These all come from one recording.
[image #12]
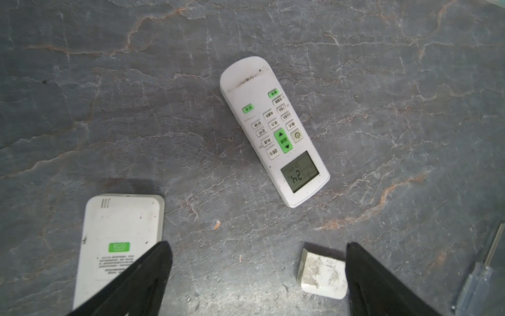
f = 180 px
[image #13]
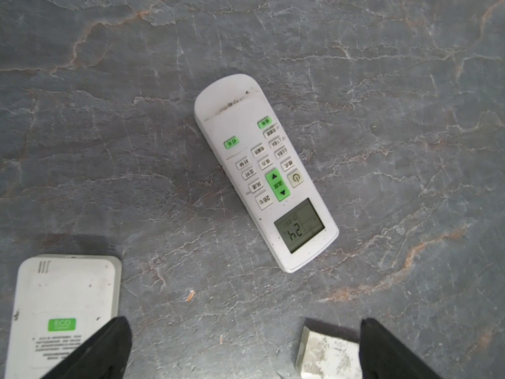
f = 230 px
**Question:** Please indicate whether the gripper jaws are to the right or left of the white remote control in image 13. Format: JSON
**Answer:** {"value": "right"}

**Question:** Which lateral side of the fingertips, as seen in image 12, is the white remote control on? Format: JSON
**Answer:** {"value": "left"}

